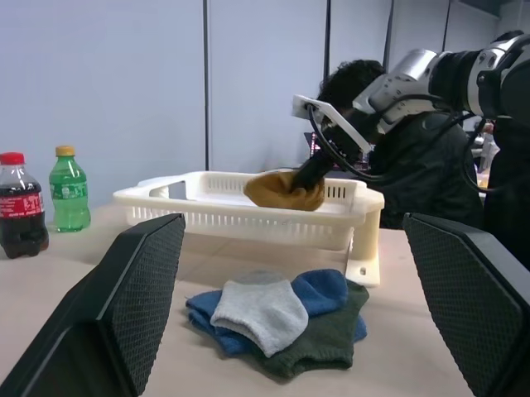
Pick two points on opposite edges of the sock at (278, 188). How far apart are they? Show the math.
True span ≈ 11.0 cm
Opposite edges: (244, 186), (324, 193)
Span in pixels = √((324 − 244)² + (193 − 186)²) = 80 px
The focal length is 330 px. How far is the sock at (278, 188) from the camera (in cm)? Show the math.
Distance from the camera = focal length × true span ÷ span in pixels = 330 × 11.0 ÷ 80 = 45.4 cm
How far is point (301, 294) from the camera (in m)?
0.346
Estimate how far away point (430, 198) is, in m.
0.863
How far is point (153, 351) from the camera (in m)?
0.075
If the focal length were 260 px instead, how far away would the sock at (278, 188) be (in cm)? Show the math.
Distance from the camera = focal length × true span ÷ span in pixels = 260 × 11.0 ÷ 80 = 35.8 cm
